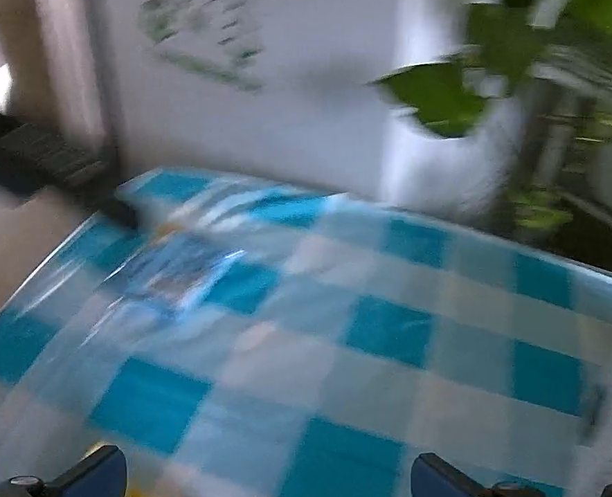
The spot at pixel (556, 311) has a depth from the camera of 36.5 cm.
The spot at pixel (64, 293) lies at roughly 33.0 cm from the camera.
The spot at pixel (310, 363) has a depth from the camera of 30.1 cm.
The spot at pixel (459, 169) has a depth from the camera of 52.0 cm.
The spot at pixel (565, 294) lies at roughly 38.4 cm from the camera.
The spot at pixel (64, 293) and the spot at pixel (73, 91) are 54.7 cm apart.
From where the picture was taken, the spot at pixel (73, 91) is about 74.7 cm away.
